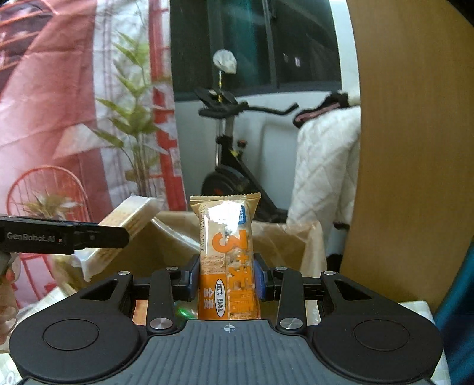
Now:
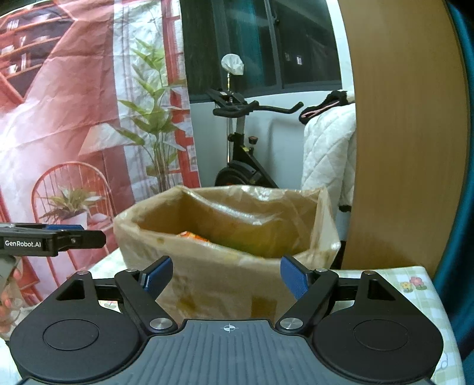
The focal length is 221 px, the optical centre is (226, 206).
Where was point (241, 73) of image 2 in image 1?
[234, 71]
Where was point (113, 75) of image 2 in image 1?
[92, 71]
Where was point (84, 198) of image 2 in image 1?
[60, 204]
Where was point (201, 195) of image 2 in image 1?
[165, 222]
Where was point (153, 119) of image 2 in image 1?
[134, 120]
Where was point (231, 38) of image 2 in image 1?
[225, 34]
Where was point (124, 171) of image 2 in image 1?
[101, 175]
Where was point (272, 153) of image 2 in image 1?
[263, 157]
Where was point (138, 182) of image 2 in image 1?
[116, 188]
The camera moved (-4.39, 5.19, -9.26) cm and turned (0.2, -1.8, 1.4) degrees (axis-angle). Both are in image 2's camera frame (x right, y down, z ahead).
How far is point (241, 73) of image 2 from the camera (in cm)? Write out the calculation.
Match in image 1: (234, 71)
Lens distortion: too large to triangulate
Estimated depth: about 160.4 cm
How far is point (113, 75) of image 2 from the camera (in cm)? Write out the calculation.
Match in image 1: (92, 71)
Lens distortion: too large to triangulate
Estimated depth: about 81.7 cm
